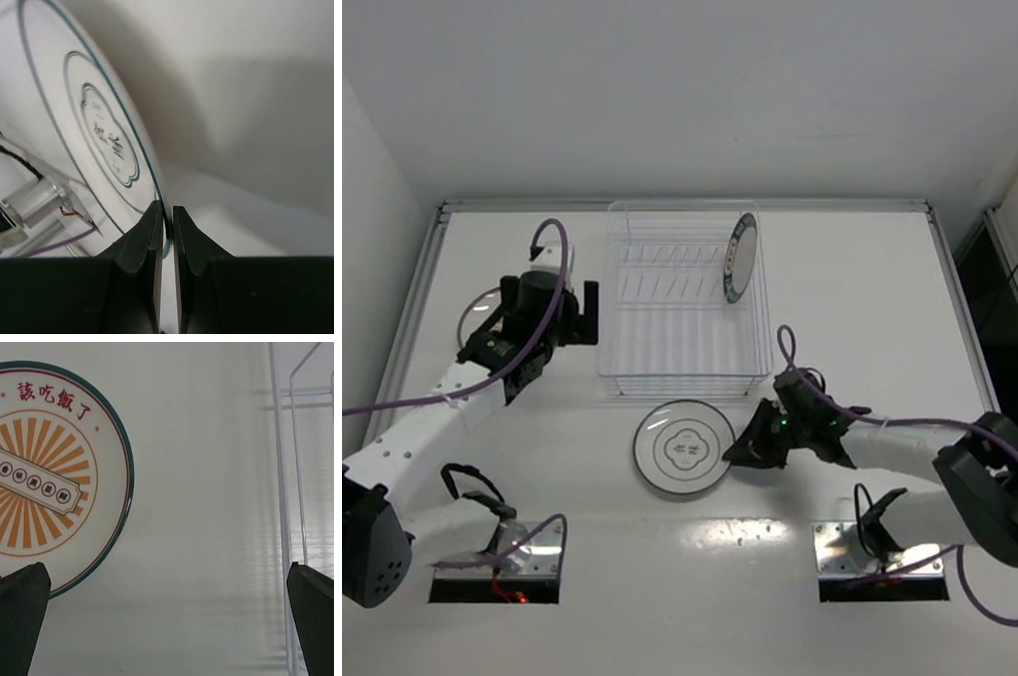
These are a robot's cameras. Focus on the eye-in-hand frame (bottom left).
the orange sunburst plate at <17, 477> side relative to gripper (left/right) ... left
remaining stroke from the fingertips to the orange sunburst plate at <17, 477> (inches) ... 6.5
